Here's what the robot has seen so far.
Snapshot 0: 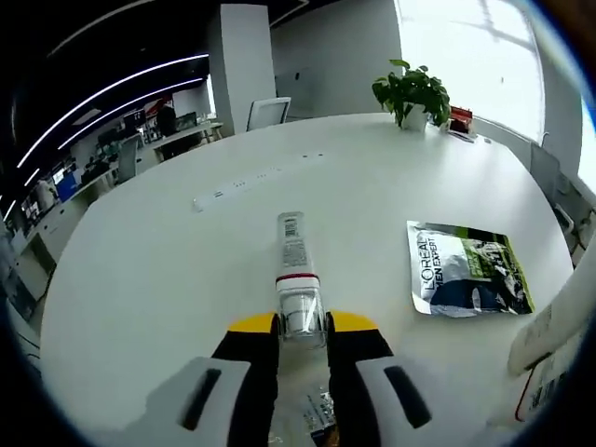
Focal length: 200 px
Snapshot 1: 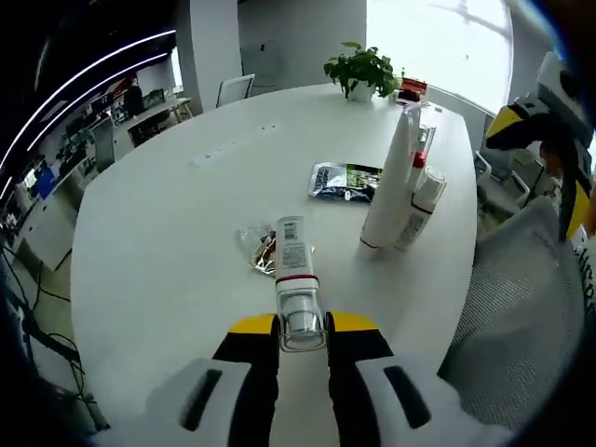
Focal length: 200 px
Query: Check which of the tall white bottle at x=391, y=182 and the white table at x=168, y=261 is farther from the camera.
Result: white table
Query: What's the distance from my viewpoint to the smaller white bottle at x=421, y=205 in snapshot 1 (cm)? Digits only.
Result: 17.8
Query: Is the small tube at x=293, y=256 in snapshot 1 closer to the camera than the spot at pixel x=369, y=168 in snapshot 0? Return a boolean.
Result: true
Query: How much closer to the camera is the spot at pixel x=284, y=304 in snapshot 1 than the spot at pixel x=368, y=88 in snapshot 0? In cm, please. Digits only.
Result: 182.6
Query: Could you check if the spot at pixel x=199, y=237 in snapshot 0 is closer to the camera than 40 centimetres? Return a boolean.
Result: true
